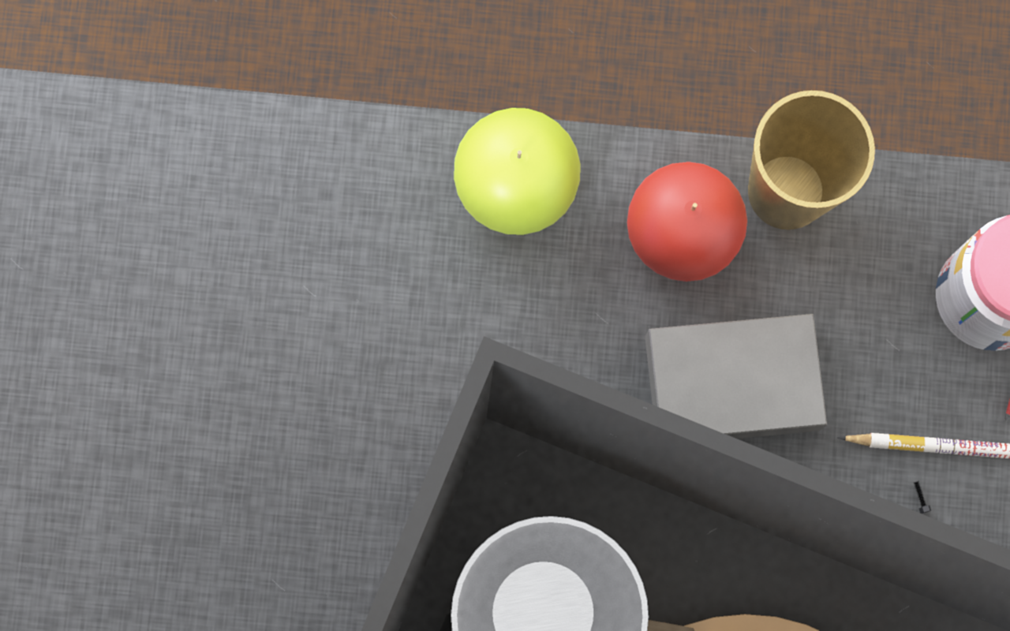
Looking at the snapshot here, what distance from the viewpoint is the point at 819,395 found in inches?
51.59

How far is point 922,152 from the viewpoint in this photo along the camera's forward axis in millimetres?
2325

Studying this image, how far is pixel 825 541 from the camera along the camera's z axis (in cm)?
126.0

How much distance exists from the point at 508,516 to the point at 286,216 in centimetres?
23.0

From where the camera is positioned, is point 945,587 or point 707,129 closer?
point 945,587

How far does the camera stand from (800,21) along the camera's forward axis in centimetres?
234.7

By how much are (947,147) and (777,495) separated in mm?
1232

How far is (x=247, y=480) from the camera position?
4.332 feet

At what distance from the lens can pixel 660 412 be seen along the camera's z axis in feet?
3.649

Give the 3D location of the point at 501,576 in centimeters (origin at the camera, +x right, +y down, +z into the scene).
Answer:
(-0.2, 14.7, 122.9)

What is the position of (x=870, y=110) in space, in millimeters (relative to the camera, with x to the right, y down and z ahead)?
(390, -218, 2331)

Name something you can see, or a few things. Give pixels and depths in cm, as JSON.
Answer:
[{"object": "bolt", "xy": [922, 499], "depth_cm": 132.5}]

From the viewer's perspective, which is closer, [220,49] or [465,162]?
[465,162]

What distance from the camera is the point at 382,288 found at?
1.344 meters

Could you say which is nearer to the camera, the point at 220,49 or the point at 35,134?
the point at 35,134

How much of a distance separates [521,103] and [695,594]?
108.8 centimetres

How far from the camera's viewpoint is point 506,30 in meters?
2.337

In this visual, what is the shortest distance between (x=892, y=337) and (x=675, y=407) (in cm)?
14.8
